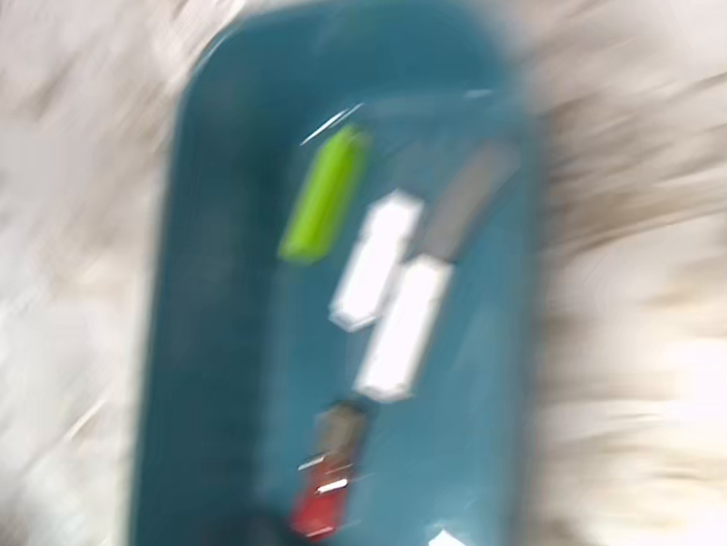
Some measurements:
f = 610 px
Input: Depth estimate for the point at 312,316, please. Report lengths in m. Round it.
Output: The depth is 0.31 m.
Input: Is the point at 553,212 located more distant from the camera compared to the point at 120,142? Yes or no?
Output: No.
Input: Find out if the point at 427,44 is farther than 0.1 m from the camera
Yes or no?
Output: Yes.
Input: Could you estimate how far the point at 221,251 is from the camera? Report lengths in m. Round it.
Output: Somewhere near 0.30 m.
